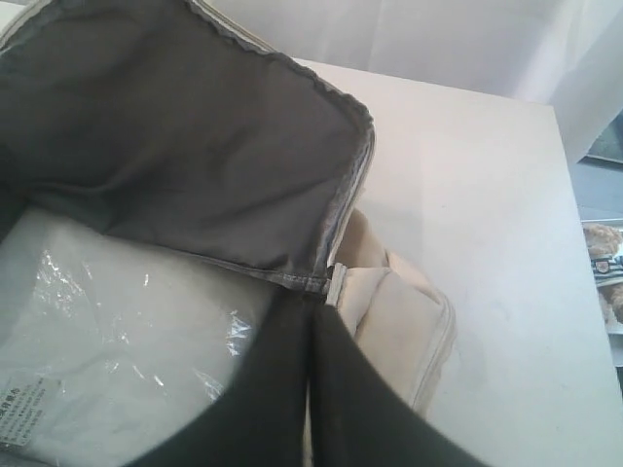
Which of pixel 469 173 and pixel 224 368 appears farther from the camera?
pixel 469 173

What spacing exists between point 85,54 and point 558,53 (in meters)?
0.63

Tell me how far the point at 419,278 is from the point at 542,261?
259 mm

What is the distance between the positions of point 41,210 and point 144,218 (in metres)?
0.09

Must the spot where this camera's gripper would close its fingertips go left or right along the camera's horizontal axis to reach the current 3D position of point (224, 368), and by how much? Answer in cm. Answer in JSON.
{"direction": "left", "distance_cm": 6.4}

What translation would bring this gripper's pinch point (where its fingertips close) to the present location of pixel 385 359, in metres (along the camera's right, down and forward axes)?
(0.047, 0.057, 0.179)

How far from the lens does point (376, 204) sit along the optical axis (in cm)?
55.2

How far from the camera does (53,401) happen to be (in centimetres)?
33.1

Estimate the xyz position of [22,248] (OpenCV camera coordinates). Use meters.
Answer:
(-0.234, 0.026, 0.394)

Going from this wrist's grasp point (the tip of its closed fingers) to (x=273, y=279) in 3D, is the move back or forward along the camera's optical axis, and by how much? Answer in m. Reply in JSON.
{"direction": "forward", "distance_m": 0.240}

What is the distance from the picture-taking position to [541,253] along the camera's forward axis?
1.742 ft

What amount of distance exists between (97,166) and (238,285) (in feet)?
0.52

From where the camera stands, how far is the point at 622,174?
1623 millimetres

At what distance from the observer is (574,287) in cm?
50.8

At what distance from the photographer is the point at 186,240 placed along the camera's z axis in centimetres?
38.1

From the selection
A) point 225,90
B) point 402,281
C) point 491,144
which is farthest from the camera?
point 491,144

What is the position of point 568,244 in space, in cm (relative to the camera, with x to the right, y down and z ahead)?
(28.9, 3.2, 54.1)

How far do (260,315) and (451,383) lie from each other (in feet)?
0.62

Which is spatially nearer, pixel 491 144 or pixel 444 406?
pixel 444 406

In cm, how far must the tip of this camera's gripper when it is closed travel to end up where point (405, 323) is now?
20.1

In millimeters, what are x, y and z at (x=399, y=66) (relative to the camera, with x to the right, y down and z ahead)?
(140, -235, 757)

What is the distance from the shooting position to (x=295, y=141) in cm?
44.8

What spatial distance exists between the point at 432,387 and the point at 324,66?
20.19 inches

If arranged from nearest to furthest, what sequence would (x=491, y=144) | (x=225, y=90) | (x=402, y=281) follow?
1. (x=402, y=281)
2. (x=225, y=90)
3. (x=491, y=144)

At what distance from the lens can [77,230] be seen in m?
0.41

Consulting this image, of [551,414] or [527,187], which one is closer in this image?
[551,414]

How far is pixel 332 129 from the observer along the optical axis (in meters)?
0.46
